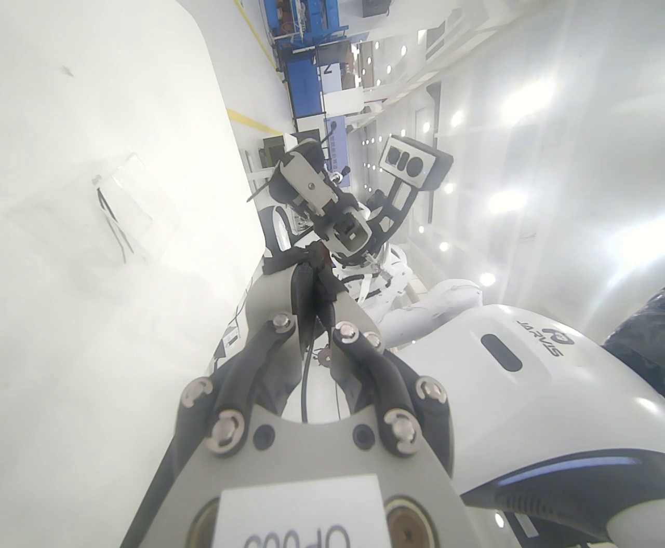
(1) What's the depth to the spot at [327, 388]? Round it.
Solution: Somewhere near 41 centimetres.
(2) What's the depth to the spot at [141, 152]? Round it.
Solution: Somewhere near 33 centimetres.
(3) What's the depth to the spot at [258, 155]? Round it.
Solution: Somewhere near 304 centimetres.
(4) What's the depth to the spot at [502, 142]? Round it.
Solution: Somewhere near 389 centimetres.
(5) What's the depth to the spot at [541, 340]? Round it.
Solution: Somewhere near 33 centimetres.
